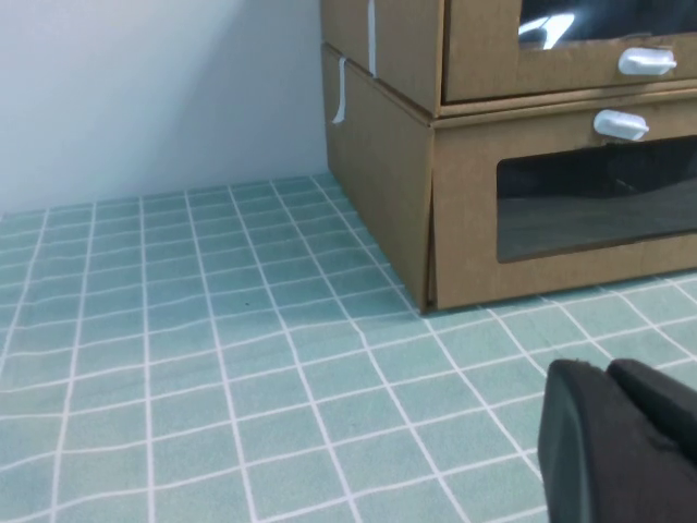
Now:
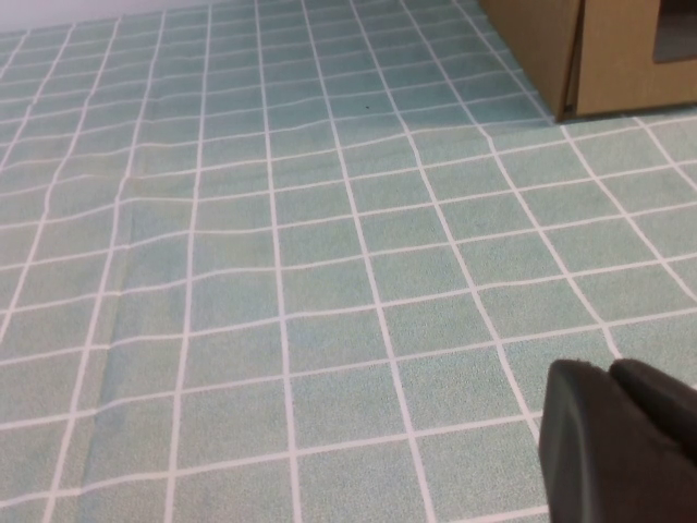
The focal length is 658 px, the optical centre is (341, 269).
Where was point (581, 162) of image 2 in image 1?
[444, 355]
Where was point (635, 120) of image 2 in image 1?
[489, 312]
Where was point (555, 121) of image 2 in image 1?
[420, 314]
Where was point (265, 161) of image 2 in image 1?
[142, 366]
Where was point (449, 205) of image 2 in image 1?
[326, 404]
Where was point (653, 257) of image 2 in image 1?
[514, 450]
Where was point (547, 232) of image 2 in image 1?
[417, 429]
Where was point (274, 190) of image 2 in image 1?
[151, 397]
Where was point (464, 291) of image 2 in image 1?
[341, 500]
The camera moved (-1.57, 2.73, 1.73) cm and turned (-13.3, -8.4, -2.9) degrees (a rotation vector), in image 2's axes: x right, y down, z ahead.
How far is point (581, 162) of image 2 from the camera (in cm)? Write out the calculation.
Match in image 1: (444, 355)
Lens distortion: small
Without the rotation = (444, 355) rotated by (13.3, 8.4, 2.9) degrees = (545, 209)
Disparity in y = 209 − 162 = 47 px
Pixels from centre = 209 − 269 = -60 px
Depth = (focal length × move down − pixels from centre × move ahead) ÷ disparity = (658 × 2.73 − (-60) × 1.73) ÷ 47 = (1796.34 − (-103.8)) ÷ 47 = 1900.14 ÷ 47 = 40.4 cm
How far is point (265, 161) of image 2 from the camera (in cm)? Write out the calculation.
Match in image 1: (142, 366)
Lens distortion: small
Without the rotation = (142, 366) rotated by (13.3, 8.4, 2.9) degrees = (244, 204)
Disparity in y = 204 − 161 = 43 px
Pixels from centre = 204 − 269 = -65 px
Depth = (focal length × move down − pixels from centre × move ahead) ÷ disparity = (658 × 2.73 − (-65) × 1.73) ÷ 43 = (1796.34 − (-112.45)) ÷ 43 = 1908.79 ÷ 43 = 44.4 cm
